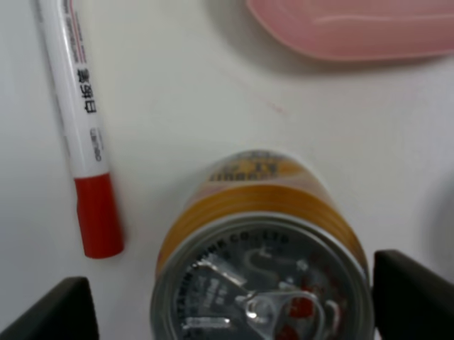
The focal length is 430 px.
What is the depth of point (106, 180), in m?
0.209
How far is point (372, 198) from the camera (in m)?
0.201
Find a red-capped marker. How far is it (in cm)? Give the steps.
Pixel: (81, 135)
Endpoints: (64, 130), (99, 123)
Size in the image = sqrt((99 - 64)^2 + (130 - 123)^2) = 36 px
Real size ≈ 1.6 cm
Depth = focal length * real size / size in the image = 430 * 1.6 / 36 = 19.1 cm
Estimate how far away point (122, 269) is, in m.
0.226
